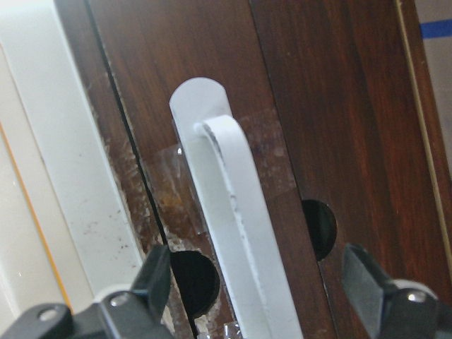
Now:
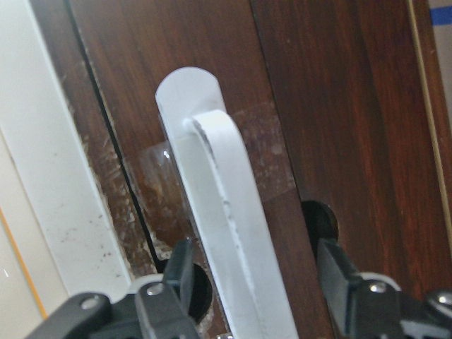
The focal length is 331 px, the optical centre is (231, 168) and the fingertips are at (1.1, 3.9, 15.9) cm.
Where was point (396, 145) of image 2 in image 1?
[390, 149]
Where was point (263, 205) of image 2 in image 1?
[267, 203]
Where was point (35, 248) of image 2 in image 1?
[61, 239]
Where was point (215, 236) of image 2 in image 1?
[222, 230]
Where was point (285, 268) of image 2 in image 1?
[288, 262]
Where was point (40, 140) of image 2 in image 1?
[67, 142]
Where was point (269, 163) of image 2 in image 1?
[271, 164]
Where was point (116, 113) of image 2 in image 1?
[134, 118]
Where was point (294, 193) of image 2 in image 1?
[295, 193]
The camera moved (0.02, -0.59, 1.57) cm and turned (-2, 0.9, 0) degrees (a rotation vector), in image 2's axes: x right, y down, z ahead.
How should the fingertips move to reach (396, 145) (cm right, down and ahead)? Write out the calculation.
Match in image 1: (390, 149)
Lens distortion: small
Without the rotation = (390, 149) rotated by (2, -0.9, 0) degrees = (384, 138)
Parallax in x = 384 - 396 = -12 px
Pixels from centre = 384 - 231 = 153 px
Depth = (focal length * move right - pixels from centre * move ahead) / parallax = (331 * 0.02 - 153 * 1.57) / (-12) = (6.62 - 240.21) / (-12) = -233.59 / (-12) = 19.5 cm
Right of the camera = (x - centre x) * depth / focal length = (396 - 231) * 19.5 / 331 = 9.7 cm
Down from the camera = (y - centre y) * depth / focal length = (145 - 168) * 19.5 / 331 = -1.4 cm
Offset = (right, down, depth) - fingertips = (9.7, -1.4, 19.5) - (1.1, 3.9, 15.9) = (8.6, -5.3, 3.6) cm
Is that point where the fingertips would close? no
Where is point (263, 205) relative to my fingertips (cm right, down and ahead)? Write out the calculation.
Match in image 1: (267, 203)
Lens distortion: small
Without the rotation = (267, 203) rotated by (2, -0.9, 0) degrees = (262, 191)
Parallax in y = 191 - 205 = -14 px
Pixels from centre = 191 - 168 = 23 px
Depth = (focal length * move down - pixels from centre * move ahead) / parallax = (331 * (-0.59) - 23 * 1.57) / (-14) = (-195.29 - 36.11) / (-14) = -231.4 / (-14) = 16.5 cm
Right of the camera = (x - centre x) * depth / focal length = (263 - 231) * 16.5 / 331 = 1.6 cm
Down from the camera = (y - centre y) * depth / focal length = (205 - 168) * 16.5 / 331 = 1.8 cm
Offset = (right, down, depth) - fingertips = (1.6, 1.8, 16.5) - (1.1, 3.9, 15.9) = (0.5, -2.1, 0.6) cm
Is that point where the fingertips would close? no
